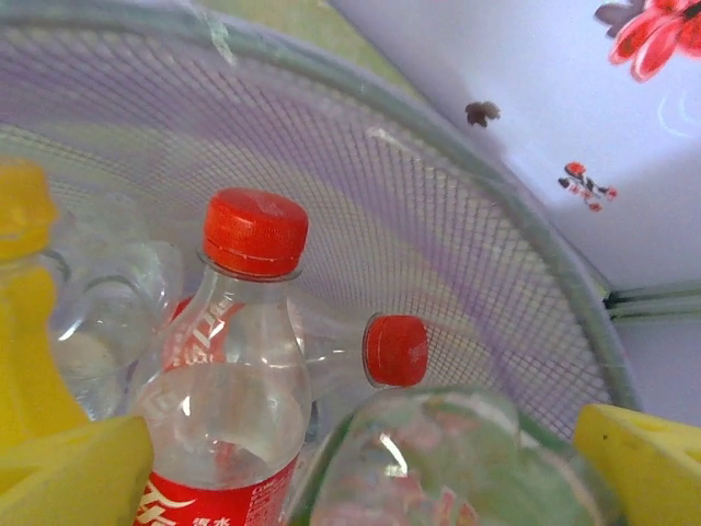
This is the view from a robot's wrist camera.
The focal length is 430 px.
Can you tell how far the red-capped bottle at pixel 245,362 is from the camera in centimeters? Digits only. Answer: 13.7
Nearer to camera: the spot at pixel 302,19, or the spot at pixel 208,283? Answer: spot at pixel 208,283
Quick one: the spot at pixel 124,464 nearer the lens than the spot at pixel 381,184? Answer: Yes
What is the depth value of the spot at pixel 354,125 in centimeters? Digits only. Answer: 11.0
How much distance separates the camera from the spot at pixel 472,155 in centimeters? Digits only. Answer: 11.6
How far does the spot at pixel 462,367 lie from the point of view of this shot in centimeters? Digits only. Answer: 18.0
Compute the norm of the vector from the red-capped bottle at pixel 245,362 to the spot at pixel 302,19. In centimeters, please. Digits only. Answer: 40.7
